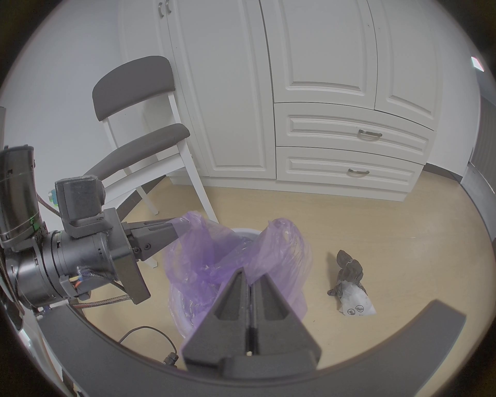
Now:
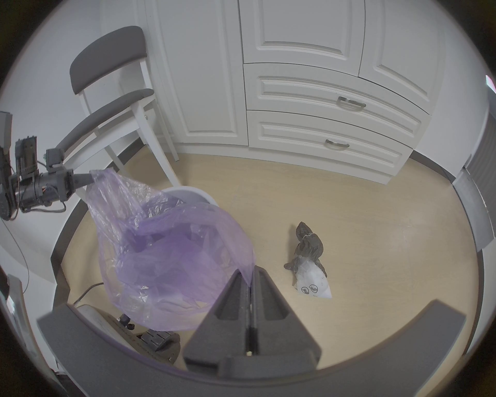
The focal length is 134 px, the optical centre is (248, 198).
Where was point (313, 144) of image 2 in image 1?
[337, 174]
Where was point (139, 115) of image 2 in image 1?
[184, 154]
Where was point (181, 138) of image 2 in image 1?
[208, 172]
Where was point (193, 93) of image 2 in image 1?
[223, 129]
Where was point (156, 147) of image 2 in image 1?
[199, 185]
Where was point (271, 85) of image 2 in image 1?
[299, 123]
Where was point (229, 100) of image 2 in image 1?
[259, 137]
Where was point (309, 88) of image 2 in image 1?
[333, 124]
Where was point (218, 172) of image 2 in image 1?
[248, 205]
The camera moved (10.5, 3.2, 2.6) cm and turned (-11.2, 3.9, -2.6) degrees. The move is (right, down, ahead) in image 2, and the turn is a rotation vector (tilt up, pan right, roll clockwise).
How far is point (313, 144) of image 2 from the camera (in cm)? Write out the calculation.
In image 1: (337, 174)
Lens distortion: too large to triangulate
Estimated depth ≈ 53.4 cm
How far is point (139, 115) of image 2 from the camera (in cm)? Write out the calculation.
In image 1: (184, 154)
Lens distortion: too large to triangulate
Estimated depth ≈ 25.0 cm
